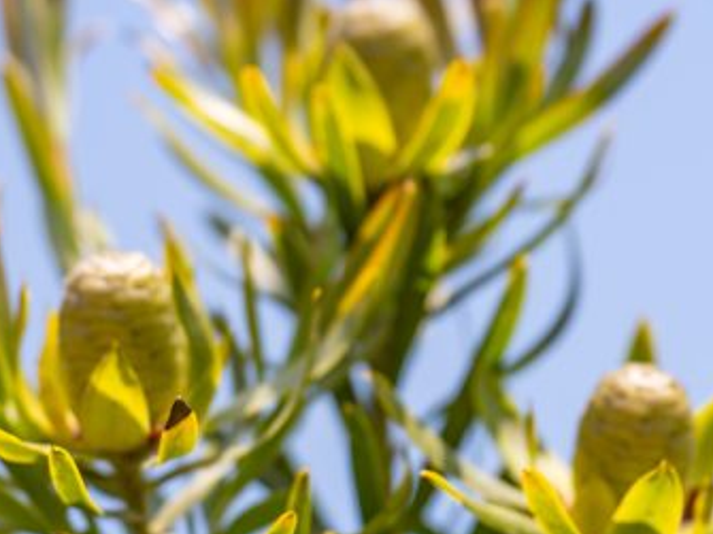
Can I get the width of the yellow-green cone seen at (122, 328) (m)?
about 0.021 meters
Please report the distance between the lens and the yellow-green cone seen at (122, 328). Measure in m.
about 0.478 meters
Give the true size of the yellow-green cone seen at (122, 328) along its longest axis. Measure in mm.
about 31 millimeters
